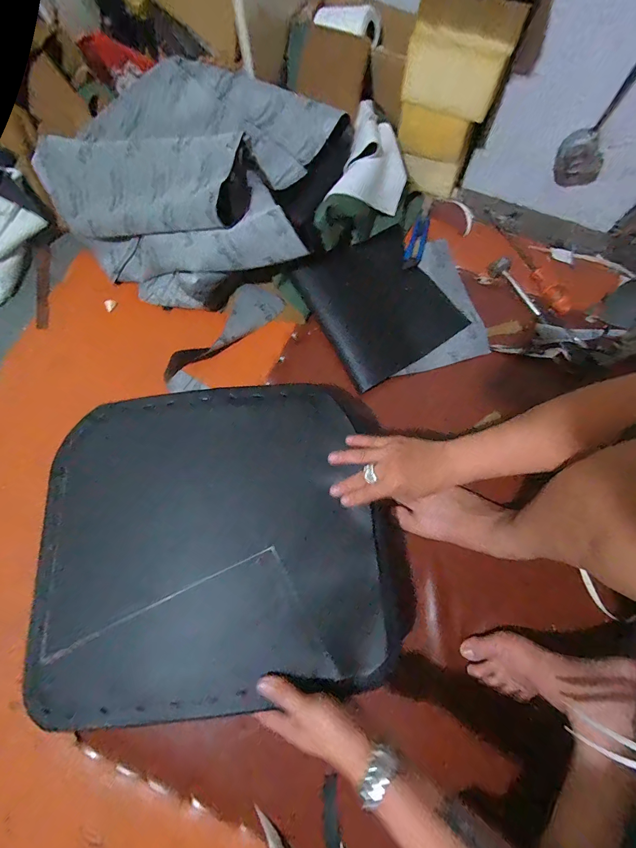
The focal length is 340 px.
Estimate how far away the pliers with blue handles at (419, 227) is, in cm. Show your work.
Endpoints: (428, 197), (406, 267)
Real size ≈ 15.1 cm
Size in pixels = sqrt((428 - 406)^2 + (267 - 197)^2) = 73 px
Distance = focal length * real size / size in pixels = 340 * 15.1 / 73 = 70.3 cm
